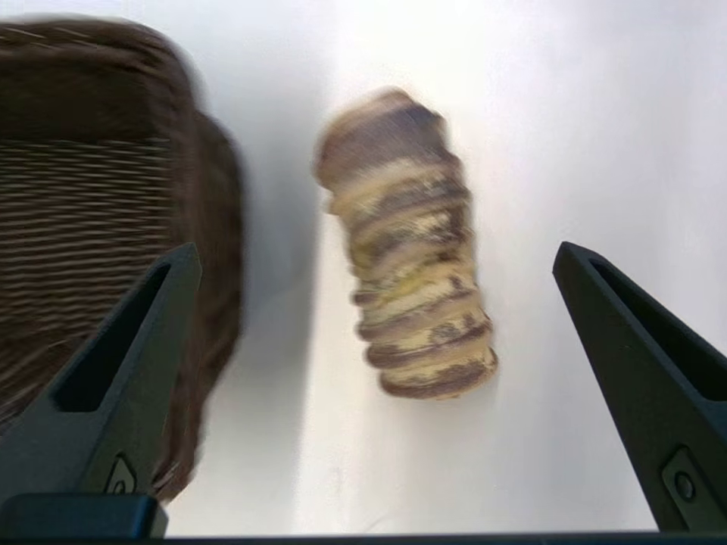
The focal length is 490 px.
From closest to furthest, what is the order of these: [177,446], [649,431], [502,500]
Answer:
[649,431]
[177,446]
[502,500]

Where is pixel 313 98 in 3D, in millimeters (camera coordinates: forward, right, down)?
(277, -29, -99)

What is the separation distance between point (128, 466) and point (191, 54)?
0.28 meters

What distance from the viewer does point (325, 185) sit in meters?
0.24

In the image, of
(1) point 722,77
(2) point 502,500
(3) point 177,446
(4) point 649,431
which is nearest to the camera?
(4) point 649,431

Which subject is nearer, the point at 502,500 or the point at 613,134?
the point at 613,134

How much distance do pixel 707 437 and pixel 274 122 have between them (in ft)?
0.85

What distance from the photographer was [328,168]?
23.7 centimetres

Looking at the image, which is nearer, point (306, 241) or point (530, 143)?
point (530, 143)

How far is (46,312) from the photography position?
1.056 ft

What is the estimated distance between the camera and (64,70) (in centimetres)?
20.1

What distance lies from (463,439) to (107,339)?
228 millimetres

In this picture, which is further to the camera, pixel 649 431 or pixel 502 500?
pixel 502 500

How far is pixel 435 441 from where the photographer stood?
10.93 inches

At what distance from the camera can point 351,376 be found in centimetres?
28.6

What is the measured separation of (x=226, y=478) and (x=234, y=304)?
12.2 centimetres

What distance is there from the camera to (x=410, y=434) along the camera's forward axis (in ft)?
0.92

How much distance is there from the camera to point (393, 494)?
0.939ft

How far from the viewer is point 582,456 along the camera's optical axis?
25.9 cm

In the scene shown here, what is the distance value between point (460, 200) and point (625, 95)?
9.6 cm

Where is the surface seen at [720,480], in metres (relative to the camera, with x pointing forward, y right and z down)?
(0.070, 0.051, 0.030)

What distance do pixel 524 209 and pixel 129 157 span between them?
235 mm

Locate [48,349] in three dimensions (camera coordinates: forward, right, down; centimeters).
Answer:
(30.9, -20.6, 5.0)
